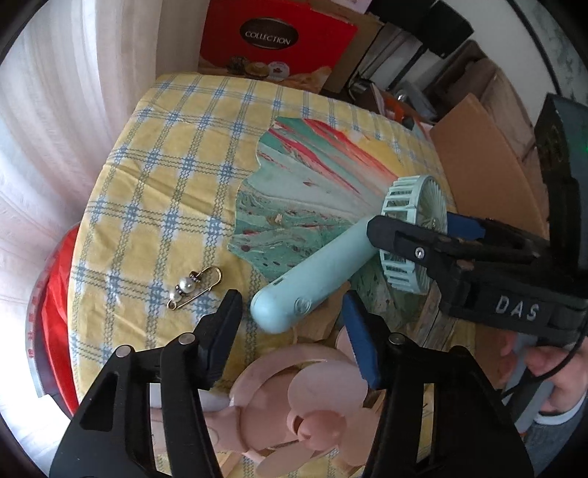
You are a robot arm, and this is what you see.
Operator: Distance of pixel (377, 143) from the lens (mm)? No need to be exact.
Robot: about 223 mm
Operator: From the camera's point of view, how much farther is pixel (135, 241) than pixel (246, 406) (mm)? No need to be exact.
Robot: about 31 mm
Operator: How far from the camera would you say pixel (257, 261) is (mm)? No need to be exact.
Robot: about 130 mm
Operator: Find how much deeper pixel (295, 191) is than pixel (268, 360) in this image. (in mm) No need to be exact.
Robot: about 55 mm
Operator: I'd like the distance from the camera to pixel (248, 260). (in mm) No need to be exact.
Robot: about 129 mm
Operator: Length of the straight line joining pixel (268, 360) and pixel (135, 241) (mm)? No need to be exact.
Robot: about 105 mm
